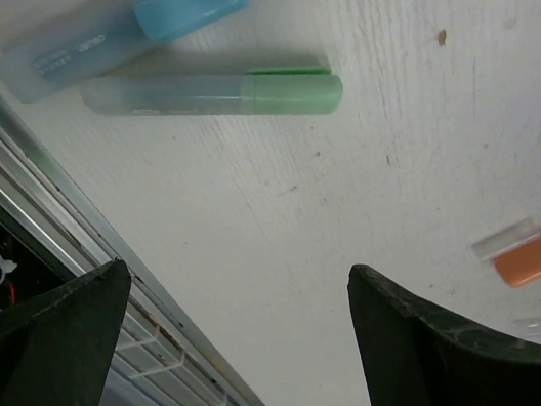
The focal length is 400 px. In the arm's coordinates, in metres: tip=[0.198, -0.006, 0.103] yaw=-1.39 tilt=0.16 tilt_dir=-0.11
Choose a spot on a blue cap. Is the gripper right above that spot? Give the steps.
Blue cap: pixel (174, 4)
Spot straight below the gripper: (234, 142)
Error right in the picture ≈ -0.020 m
Error up in the picture ≈ 0.074 m
Picture right, in the arm's axes = (cos(yaw), sin(yaw)) = (cos(-1.39), sin(-1.39)) = (0.180, -0.984)
Picture up, in the arm's axes = (-sin(yaw), cos(yaw)) = (0.984, 0.180)
Move = error right * picture right + error up * picture up = -0.020 * (0.180, -0.984) + 0.074 * (0.984, 0.180) = (0.069, 0.033) m
Target = tip + move = (0.198, -0.006) + (0.069, 0.033) = (0.267, 0.027) m
Length of the move = sqrt(0.069^2 + 0.033^2) = 0.076 m
Lined up (within 0.02 m)? 0.076 >= 0.02, so no
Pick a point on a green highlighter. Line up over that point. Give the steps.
Green highlighter: pixel (282, 90)
Spot straight below the gripper: (234, 142)
Error right in the picture ≈ 0.021 m
Error up in the picture ≈ 0.042 m
Picture right, in the arm's axes = (cos(yaw), sin(yaw)) = (cos(-1.39), sin(-1.39)) = (0.180, -0.984)
Picture up, in the arm's axes = (-sin(yaw), cos(yaw)) = (0.984, 0.180)
Move = error right * picture right + error up * picture up = 0.021 * (0.180, -0.984) + 0.042 * (0.984, 0.180) = (0.045, -0.013) m
Target = tip + move = (0.198, -0.006) + (0.045, -0.013) = (0.243, -0.019) m
Length of the move = sqrt(0.045^2 + (-0.013)^2) = 0.047 m
Lined up to begin with (within 0.02 m)? 0.047 >= 0.02, so no
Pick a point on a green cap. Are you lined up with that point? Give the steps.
Green cap: pixel (306, 90)
Spot straight below the gripper: (234, 142)
Error right in the picture ≈ 0.031 m
Error up in the picture ≈ 0.042 m
Picture right, in the arm's axes = (cos(yaw), sin(yaw)) = (cos(-1.39), sin(-1.39)) = (0.180, -0.984)
Picture up, in the arm's axes = (-sin(yaw), cos(yaw)) = (0.984, 0.180)
Move = error right * picture right + error up * picture up = 0.031 * (0.180, -0.984) + 0.042 * (0.984, 0.180) = (0.047, -0.023) m
Target = tip + move = (0.198, -0.006) + (0.047, -0.023) = (0.245, -0.029) m
Length of the move = sqrt(0.047^2 + (-0.023)^2) = 0.052 m
Lined up (within 0.02 m)? 0.052 >= 0.02, so no
